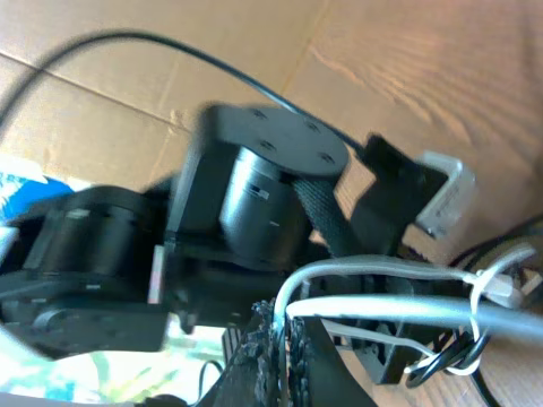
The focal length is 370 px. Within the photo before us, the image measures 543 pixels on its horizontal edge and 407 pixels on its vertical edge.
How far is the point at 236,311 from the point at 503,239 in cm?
20.6

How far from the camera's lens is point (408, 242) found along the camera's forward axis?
344 mm

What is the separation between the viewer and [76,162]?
31.13 inches

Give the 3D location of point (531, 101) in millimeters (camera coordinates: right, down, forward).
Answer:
(202, -80, 281)

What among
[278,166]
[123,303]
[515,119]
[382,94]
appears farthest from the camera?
[382,94]

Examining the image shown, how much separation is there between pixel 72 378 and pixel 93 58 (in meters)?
0.949

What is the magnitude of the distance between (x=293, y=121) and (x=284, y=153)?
34 mm

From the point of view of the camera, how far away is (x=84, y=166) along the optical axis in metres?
0.801

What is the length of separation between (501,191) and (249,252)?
0.224m

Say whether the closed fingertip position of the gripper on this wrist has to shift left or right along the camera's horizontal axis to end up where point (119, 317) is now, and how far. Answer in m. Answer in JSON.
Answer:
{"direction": "left", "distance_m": 0.066}

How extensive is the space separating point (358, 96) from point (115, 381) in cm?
114.4

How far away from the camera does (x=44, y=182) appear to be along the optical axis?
800 mm

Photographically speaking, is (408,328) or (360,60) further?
(360,60)

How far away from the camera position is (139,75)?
72.5 cm

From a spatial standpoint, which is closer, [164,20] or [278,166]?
[278,166]

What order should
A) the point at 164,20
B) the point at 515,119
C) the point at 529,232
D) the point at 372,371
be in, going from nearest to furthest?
the point at 372,371 < the point at 529,232 < the point at 515,119 < the point at 164,20

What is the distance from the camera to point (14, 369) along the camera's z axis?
0.167 meters

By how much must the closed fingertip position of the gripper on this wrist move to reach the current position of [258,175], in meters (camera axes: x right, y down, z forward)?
(-0.006, -0.045, 0.047)

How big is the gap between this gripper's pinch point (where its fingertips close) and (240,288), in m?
0.085

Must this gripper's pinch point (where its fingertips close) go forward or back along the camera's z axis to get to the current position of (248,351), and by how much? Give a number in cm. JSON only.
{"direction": "back", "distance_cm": 2.1}

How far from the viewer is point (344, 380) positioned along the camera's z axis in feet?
0.201

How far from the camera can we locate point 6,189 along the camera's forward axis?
0.790 metres

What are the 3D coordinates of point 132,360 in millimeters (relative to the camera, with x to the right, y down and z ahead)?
(-426, 483, 1130)

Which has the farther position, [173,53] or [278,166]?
[173,53]

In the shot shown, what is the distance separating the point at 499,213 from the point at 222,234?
0.225 m

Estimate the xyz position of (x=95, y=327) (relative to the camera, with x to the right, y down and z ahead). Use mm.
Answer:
(-76, 54, 159)

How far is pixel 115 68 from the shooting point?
27.94 inches
